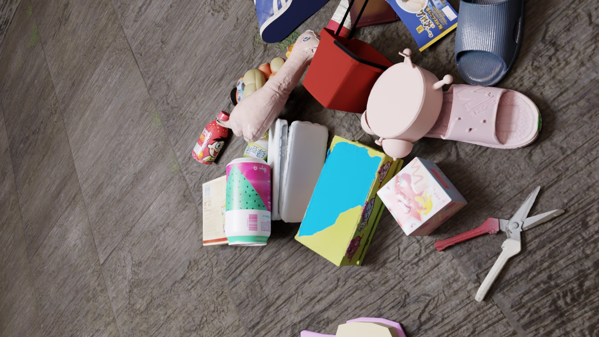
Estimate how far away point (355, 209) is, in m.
0.764
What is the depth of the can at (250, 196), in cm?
84.5
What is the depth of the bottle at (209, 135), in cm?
108.3
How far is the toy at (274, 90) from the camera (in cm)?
88.7
